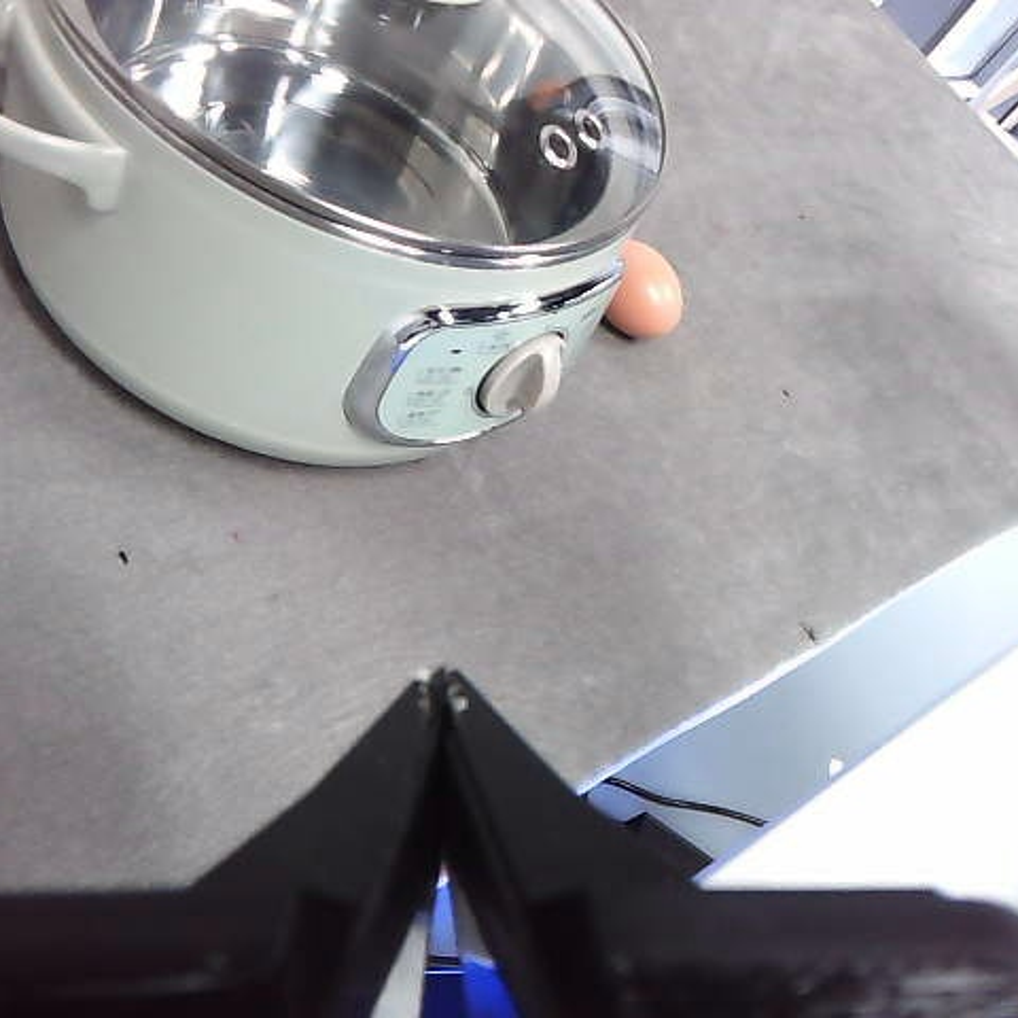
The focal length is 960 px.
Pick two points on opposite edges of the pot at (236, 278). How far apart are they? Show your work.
Physical size ≈ 22.7 cm
Edge pixels: (7, 233), (626, 233)
Size in pixels = 626 - 7 = 619 px
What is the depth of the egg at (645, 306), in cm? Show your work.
Physical size ≈ 4.9 cm
Edge pixels: (637, 338), (660, 252)
Size in pixels = sqrt((660 - 637)^2 + (338 - 252)^2) = 89 px
Distance = focal length * physical size / size in pixels = 960 * 4.9 / 89 = 52.9 cm
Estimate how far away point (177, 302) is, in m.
0.317
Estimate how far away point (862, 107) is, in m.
0.807
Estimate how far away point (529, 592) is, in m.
0.418
